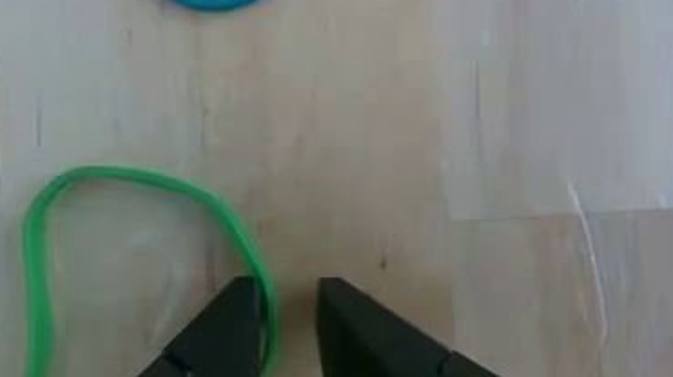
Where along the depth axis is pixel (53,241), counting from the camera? 0.10 m
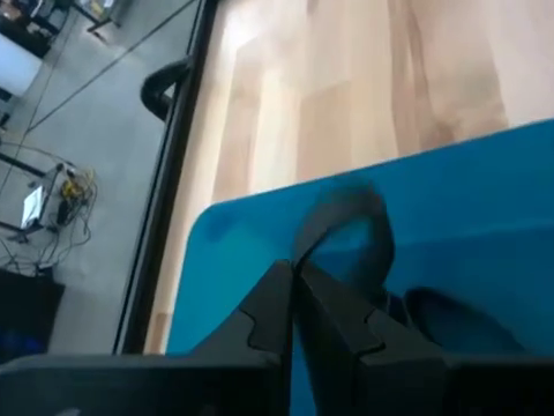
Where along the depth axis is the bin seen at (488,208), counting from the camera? 0.16 m
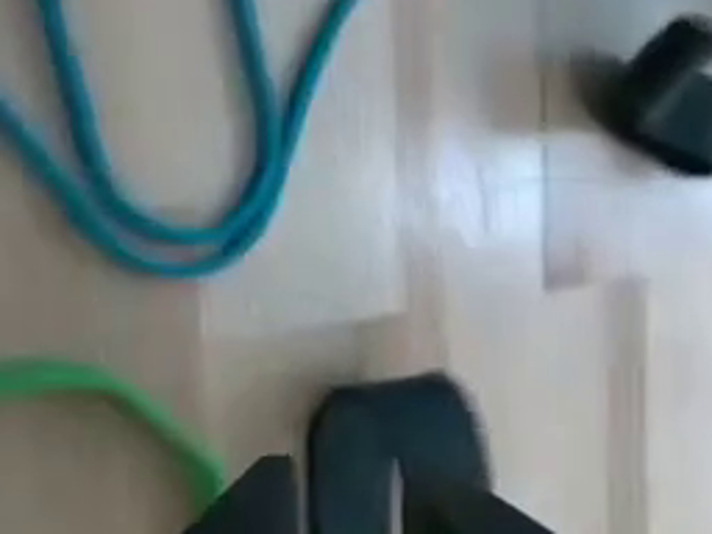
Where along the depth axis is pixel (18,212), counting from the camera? 0.11 m
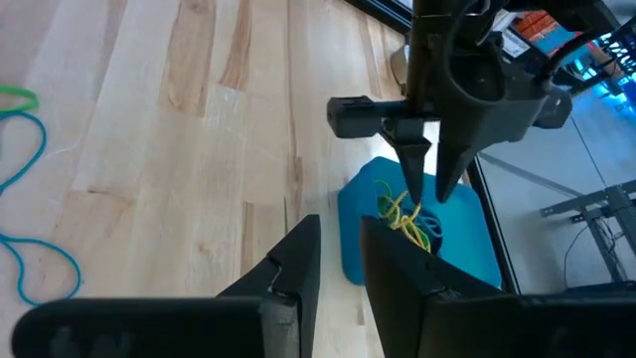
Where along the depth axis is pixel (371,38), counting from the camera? 0.57 m
